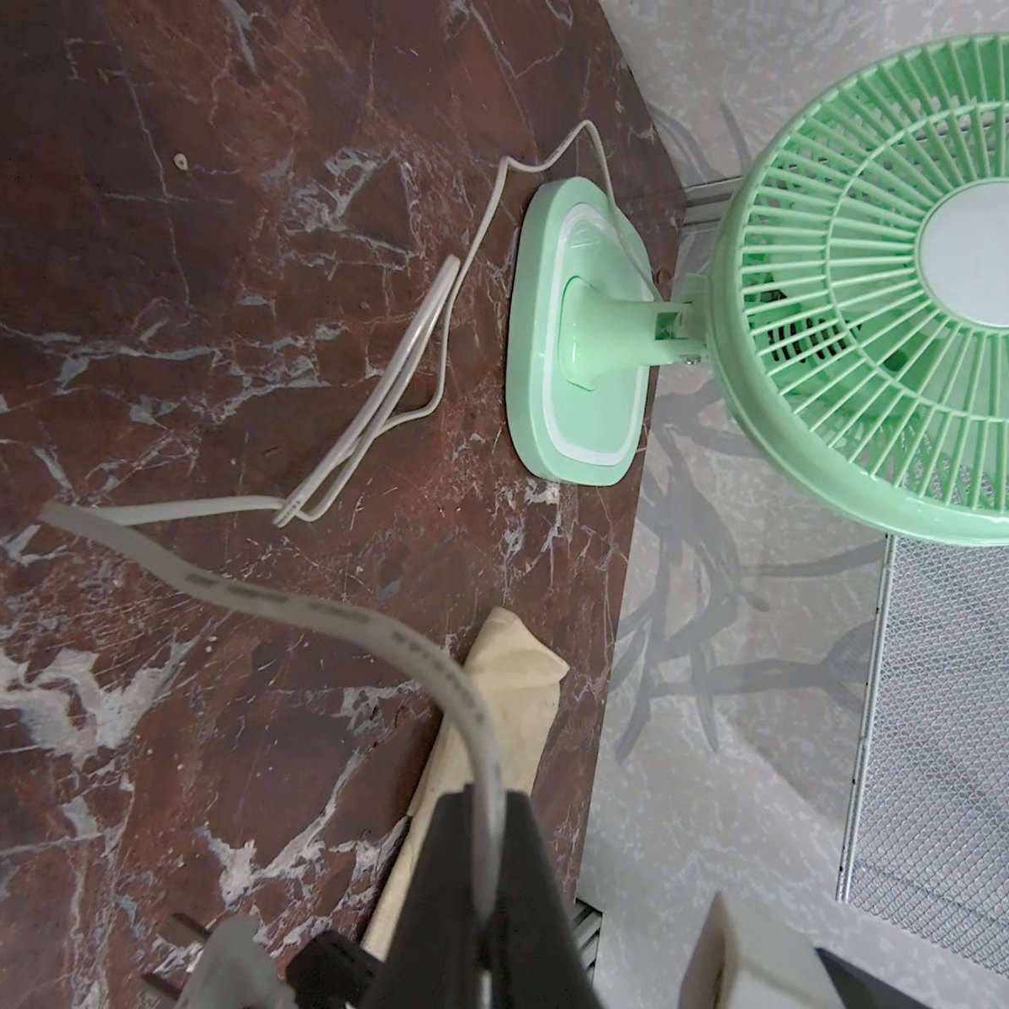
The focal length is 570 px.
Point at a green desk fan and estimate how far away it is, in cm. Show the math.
Pixel: (982, 313)
Edge pixels: (883, 529), (921, 47)
Apparent span = sqrt((921 - 883)**2 + (529 - 47)**2) = 483 px
True span ~ 21.0 cm
Depth = focal length * true span / apparent span = 570 * 21.0 / 483 = 24.8 cm
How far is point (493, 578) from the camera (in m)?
0.375
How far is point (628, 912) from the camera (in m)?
0.582
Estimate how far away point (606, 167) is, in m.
0.435
